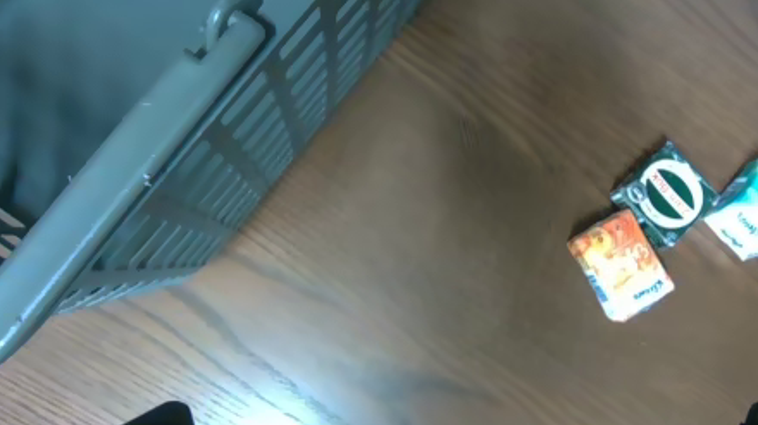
> Please tell me the depth of the package near column 614, row 252 as seen from the camera. Tell me briefly.
About 42.9 cm.
> Does a 2 cm opening suffice to grasp the package near column 614, row 252 across its width? Answer yes or no.
No
> From this vantage point, how far off is the basket? Tell me briefly.
16.4 cm.
